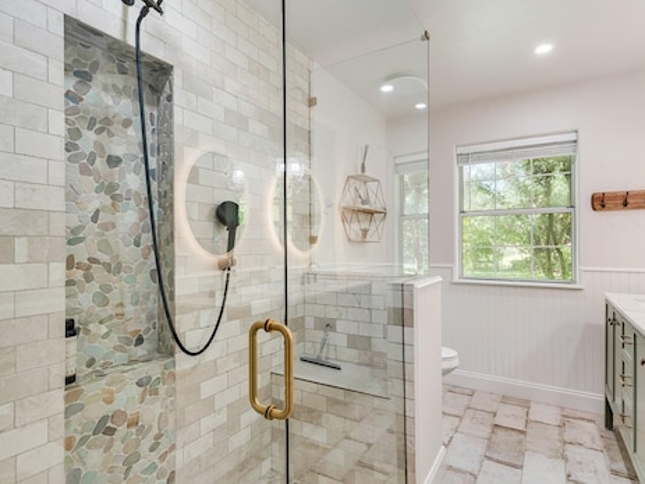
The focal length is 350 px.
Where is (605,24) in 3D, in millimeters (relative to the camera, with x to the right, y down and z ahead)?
(1664, -1274, 1979)

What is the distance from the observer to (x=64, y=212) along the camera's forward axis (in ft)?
3.83

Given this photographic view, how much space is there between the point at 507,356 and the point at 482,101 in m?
2.22

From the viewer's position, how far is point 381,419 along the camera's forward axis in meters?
1.64

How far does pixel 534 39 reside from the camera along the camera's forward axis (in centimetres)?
217

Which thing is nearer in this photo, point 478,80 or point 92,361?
point 92,361

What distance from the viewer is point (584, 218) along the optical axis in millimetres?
2649

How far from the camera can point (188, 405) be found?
1.55 m

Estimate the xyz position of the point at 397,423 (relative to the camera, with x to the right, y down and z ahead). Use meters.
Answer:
(0.36, 0.85, 1.63)

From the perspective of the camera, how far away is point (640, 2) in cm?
179

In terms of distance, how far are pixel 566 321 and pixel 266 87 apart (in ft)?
9.11

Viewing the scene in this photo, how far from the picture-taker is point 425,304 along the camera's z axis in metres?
1.74

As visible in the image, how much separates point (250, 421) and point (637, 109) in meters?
3.33

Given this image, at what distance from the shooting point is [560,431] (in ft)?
7.56

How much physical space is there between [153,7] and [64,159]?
663mm

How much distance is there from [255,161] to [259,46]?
1.89 ft

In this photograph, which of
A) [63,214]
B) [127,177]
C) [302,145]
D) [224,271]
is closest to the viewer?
[63,214]

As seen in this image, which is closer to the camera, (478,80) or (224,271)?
(224,271)

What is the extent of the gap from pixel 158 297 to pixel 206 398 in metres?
0.51

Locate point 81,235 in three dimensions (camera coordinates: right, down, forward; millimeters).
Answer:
(-833, -24, 1290)

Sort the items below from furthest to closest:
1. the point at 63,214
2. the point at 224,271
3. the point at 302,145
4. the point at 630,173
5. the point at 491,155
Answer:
the point at 491,155
the point at 630,173
the point at 302,145
the point at 224,271
the point at 63,214

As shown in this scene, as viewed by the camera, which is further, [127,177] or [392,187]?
[392,187]

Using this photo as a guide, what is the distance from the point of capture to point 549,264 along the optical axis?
285cm
